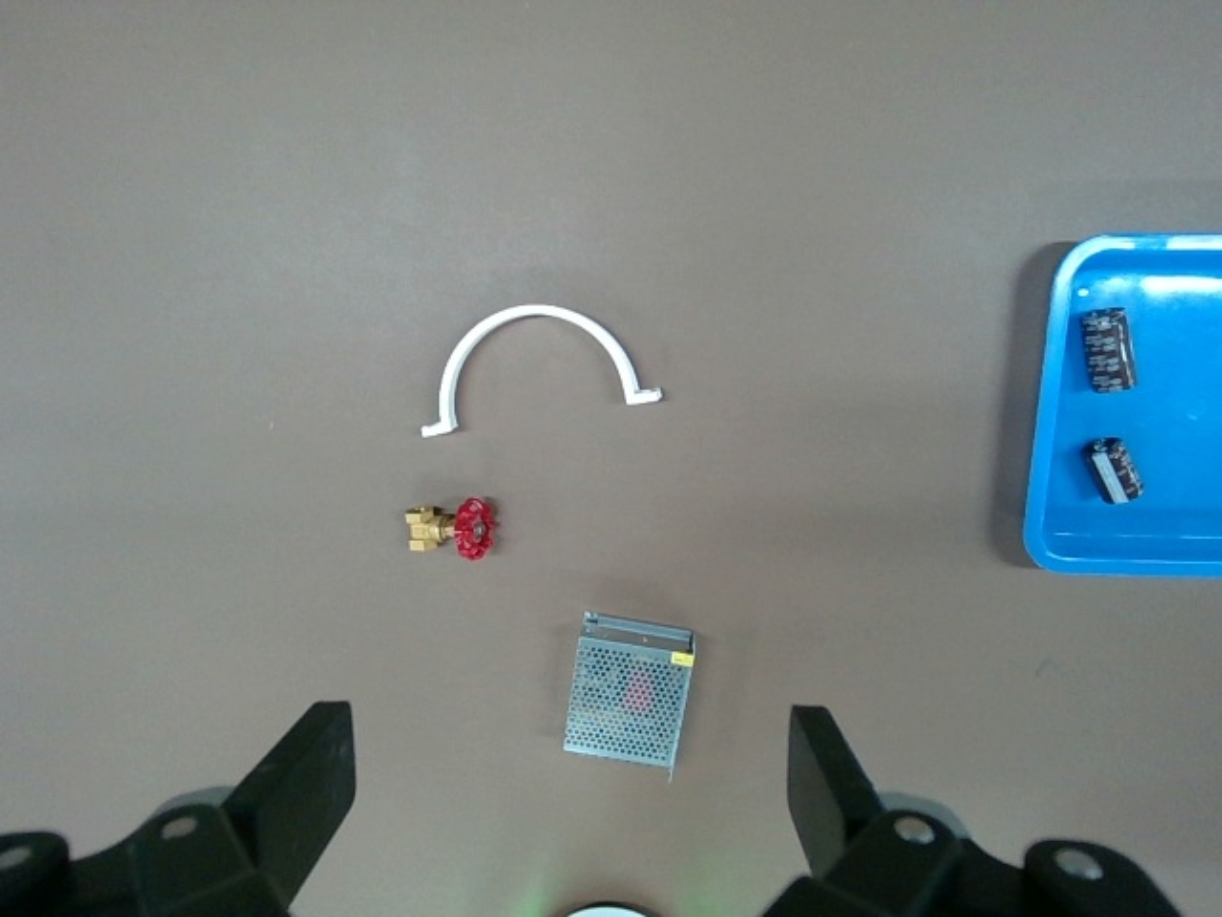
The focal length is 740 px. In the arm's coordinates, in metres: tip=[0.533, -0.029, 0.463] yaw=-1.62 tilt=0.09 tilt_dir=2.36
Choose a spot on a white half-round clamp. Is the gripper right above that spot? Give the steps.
White half-round clamp: at (634, 396)
Going straight down, the gripper lands at: (640, 452)
Gap right in the picture ≈ -0.002 m
Gap up in the picture ≈ 0.049 m
Picture right, in the arm's axes = (cos(yaw), sin(yaw)) = (cos(-1.62), sin(-1.62)) = (-0.049, -0.999)
Picture up, in the arm's axes = (-sin(yaw), cos(yaw)) = (0.999, -0.049)
Move = gap right * picture right + gap up * picture up = -0.002 * (-0.049, -0.999) + 0.049 * (0.999, -0.049) = (0.049, 0.000) m
Target = tip + move = (0.533, -0.029) + (0.049, 0.000) = (0.582, -0.029) m
Distance to move = sqrt(0.049^2 + 0.000^2) = 0.049 m
Lined up (within 0.02 m)? 0.049 >= 0.02, so no
